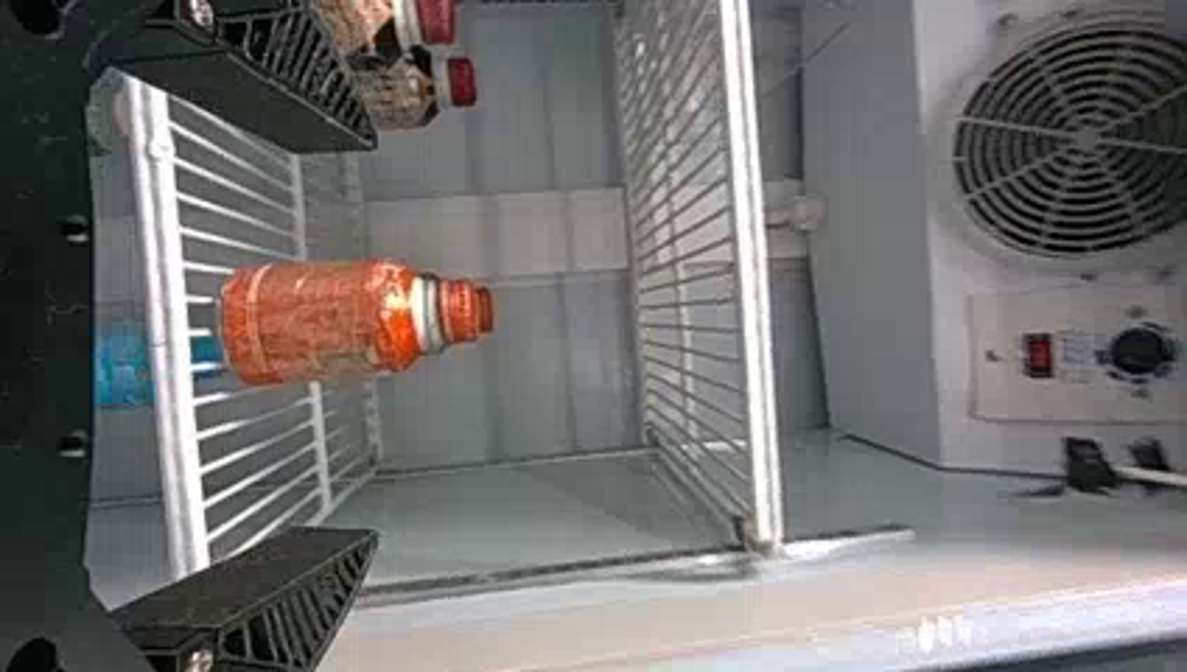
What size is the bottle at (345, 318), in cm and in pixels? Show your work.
True size ≈ 13.4 cm
Edge pixels: (221, 328), (481, 309)
Size in the image = √((481 − 221)² + (328 − 309)²) = 261 px
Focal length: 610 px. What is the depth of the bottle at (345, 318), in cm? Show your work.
Distance from the camera = focal length × true size / size in the image = 610 × 13.4 / 261 = 31.3 cm
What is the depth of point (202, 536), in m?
0.29
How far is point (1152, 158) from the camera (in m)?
0.39
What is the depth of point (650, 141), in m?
0.51
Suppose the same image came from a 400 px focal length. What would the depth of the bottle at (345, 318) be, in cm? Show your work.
Distance from the camera = focal length × true size / size in the image = 400 × 13.4 / 261 = 20.5 cm
